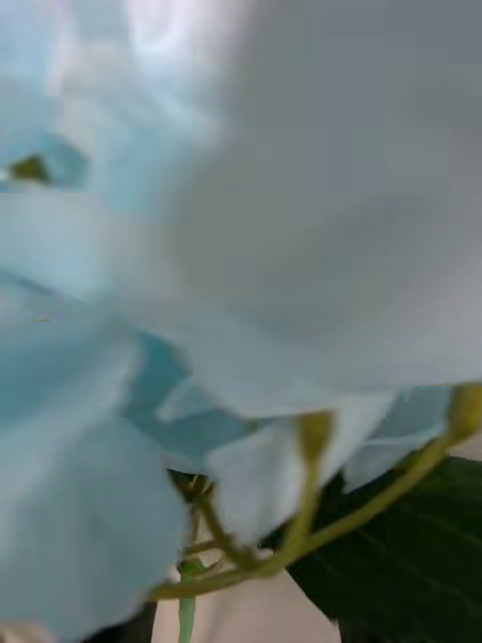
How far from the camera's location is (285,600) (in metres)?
0.111

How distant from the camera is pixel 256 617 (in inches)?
4.50

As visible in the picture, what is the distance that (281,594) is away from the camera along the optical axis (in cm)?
11.1
